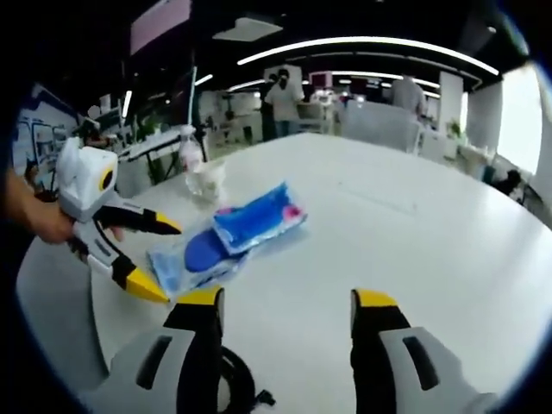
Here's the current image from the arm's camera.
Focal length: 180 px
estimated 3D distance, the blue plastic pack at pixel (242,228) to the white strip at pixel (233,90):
602.7 centimeters
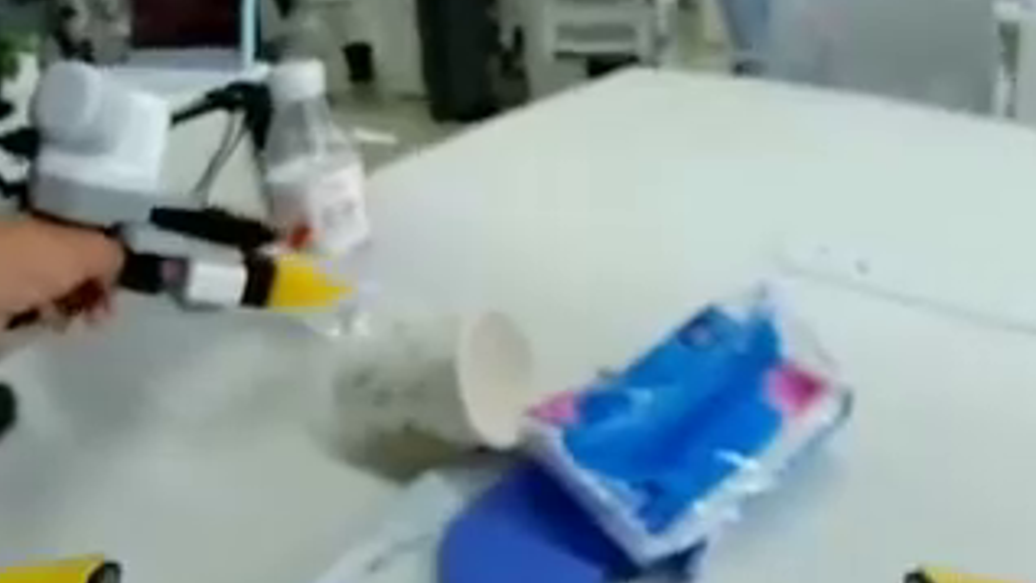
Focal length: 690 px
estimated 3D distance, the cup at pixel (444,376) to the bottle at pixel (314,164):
17.7 centimeters
